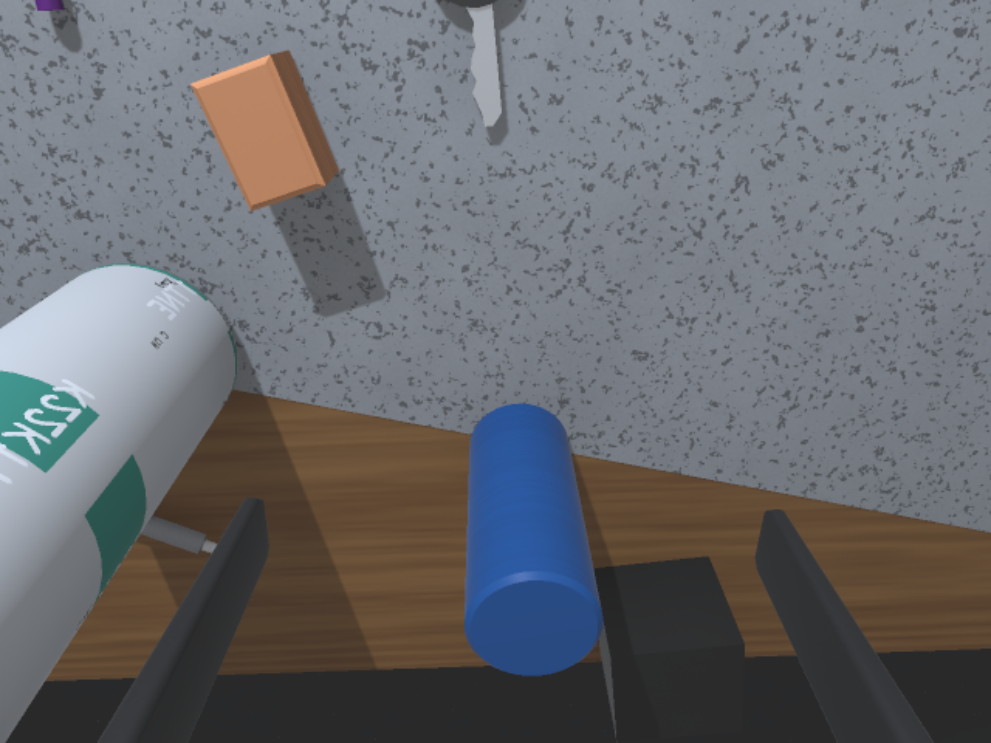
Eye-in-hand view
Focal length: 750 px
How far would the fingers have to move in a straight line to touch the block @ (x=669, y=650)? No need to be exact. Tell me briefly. 118 mm in a straight line.
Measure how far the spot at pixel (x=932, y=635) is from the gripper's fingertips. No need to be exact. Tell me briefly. My estimate: 225 mm.
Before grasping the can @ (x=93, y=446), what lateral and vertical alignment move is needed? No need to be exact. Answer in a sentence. Move 81 mm left and 7 mm up.
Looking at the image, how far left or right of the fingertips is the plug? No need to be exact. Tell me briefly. Roughly 107 mm left.
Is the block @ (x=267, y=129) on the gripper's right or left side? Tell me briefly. Left, no doubt.
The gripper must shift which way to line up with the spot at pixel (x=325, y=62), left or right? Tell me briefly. My answer: left.
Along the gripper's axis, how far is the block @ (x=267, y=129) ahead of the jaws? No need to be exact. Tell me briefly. Something like 72 mm.
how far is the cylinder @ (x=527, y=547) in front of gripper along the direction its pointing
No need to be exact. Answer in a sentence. That'd be 28 mm.
